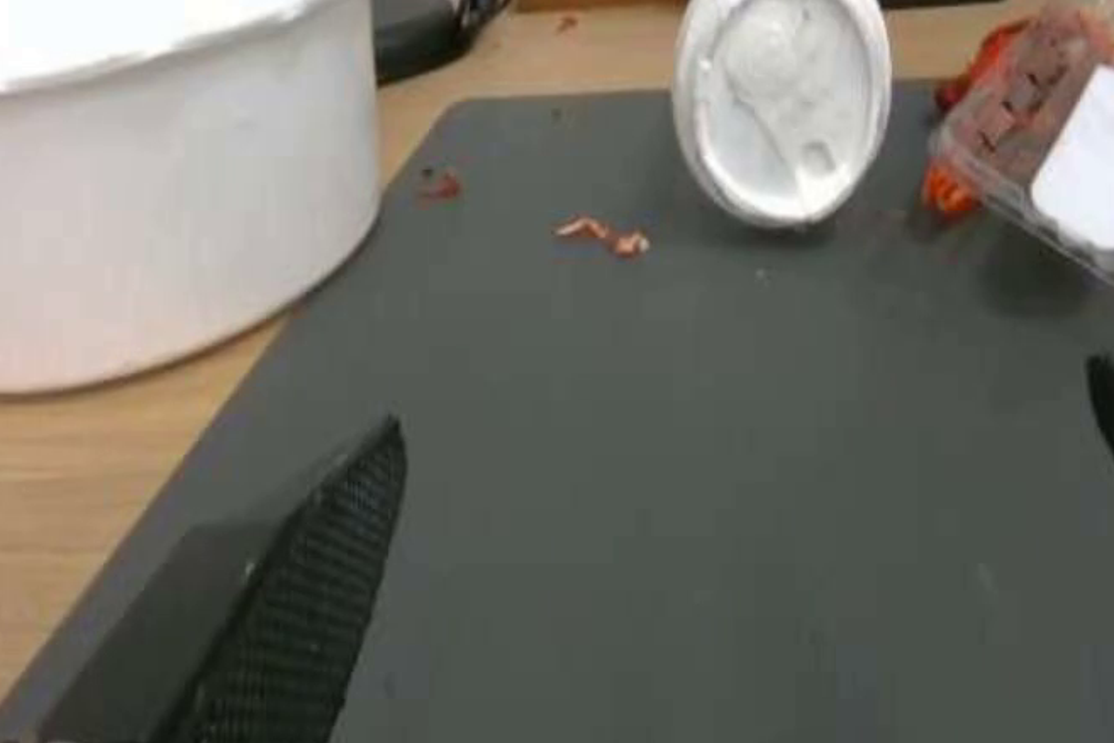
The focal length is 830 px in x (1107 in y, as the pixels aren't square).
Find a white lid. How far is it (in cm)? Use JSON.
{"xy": [784, 75], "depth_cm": 31.7}
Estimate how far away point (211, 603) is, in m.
0.08
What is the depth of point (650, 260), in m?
0.35
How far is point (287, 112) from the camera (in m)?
0.31
